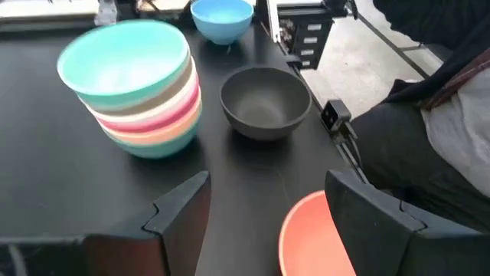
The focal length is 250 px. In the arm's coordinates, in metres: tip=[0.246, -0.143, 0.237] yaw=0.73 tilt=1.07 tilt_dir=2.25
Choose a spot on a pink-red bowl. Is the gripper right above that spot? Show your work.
Pink-red bowl: at (311, 238)
Spot straight below the gripper: below the image
Offset right in the image ≈ 0.090 m
Offset up in the image ≈ 0.055 m
Image right, in the arm's axes = (cos(yaw), sin(yaw)) = (cos(0.73), sin(0.73)) = (0.745, 0.667)
Image up, in the arm's axes = (-sin(yaw), cos(yaw)) = (-0.667, 0.745)
Move = offset right · image right + offset up · image up = 0.090 · (0.745, 0.667) + 0.055 · (-0.667, 0.745) = (0.030, 0.101) m
Goal = tip + move = (0.246, -0.143) + (0.030, 0.101) = (0.276, -0.042) m
Length of the move = √(0.030² + 0.101²) = 0.105 m
Lined up (within 0.02 m)? 0.105 ≥ 0.02, so no
